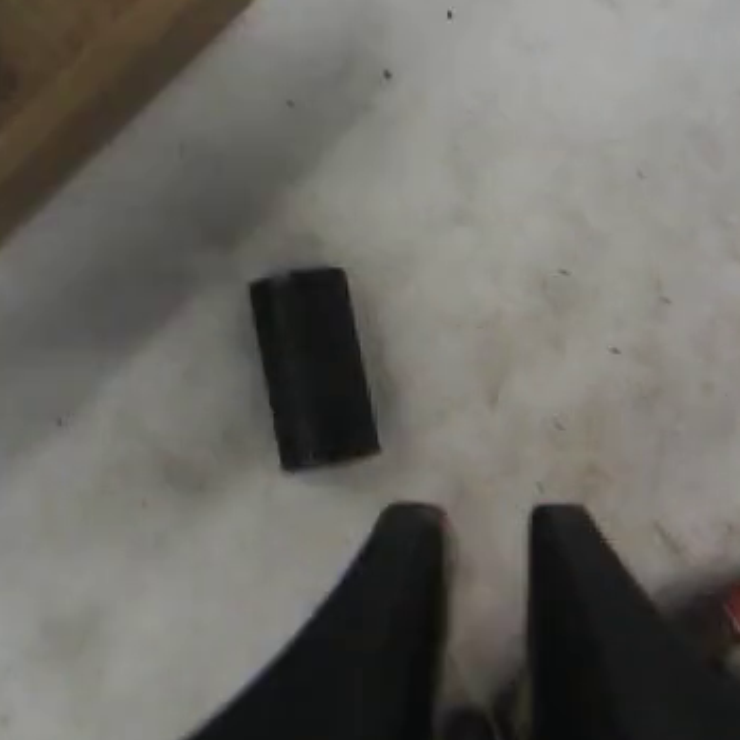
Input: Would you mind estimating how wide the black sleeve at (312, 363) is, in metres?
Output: About 0.019 m, judging by the image.
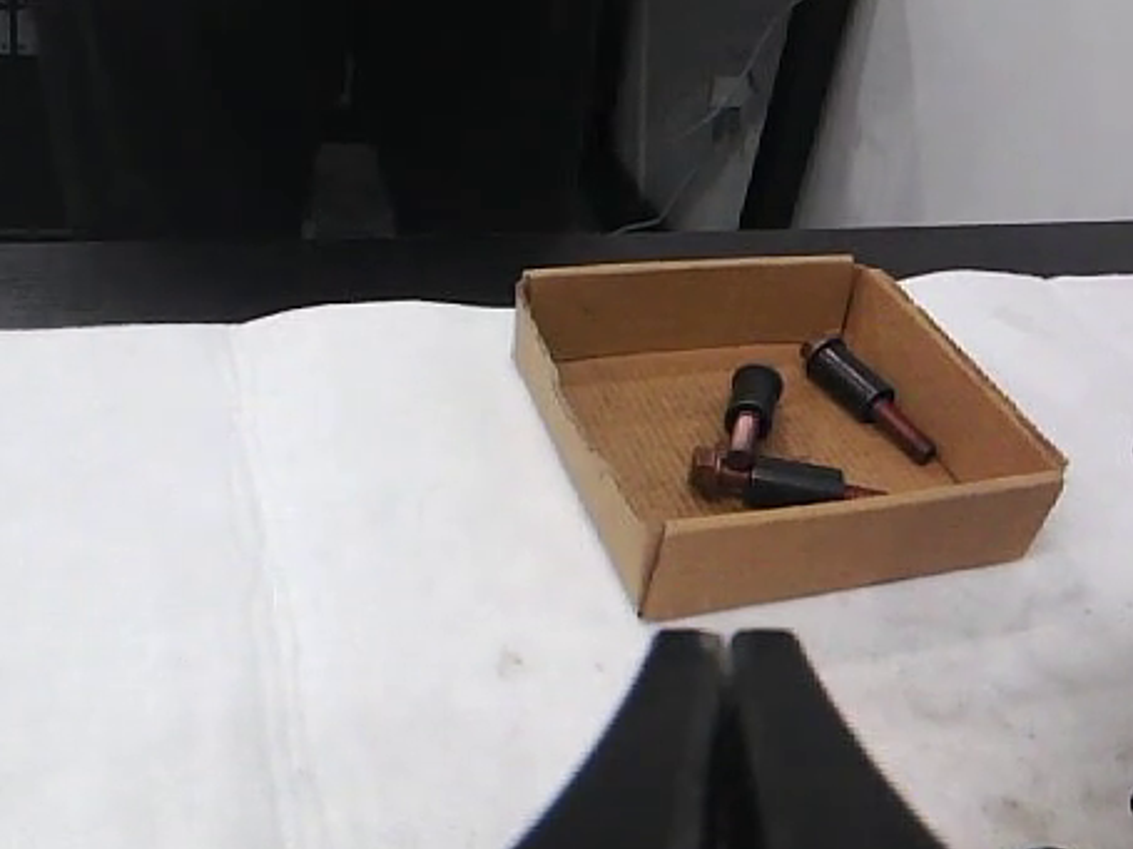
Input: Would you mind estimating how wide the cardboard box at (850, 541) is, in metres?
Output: About 0.169 m, judging by the image.
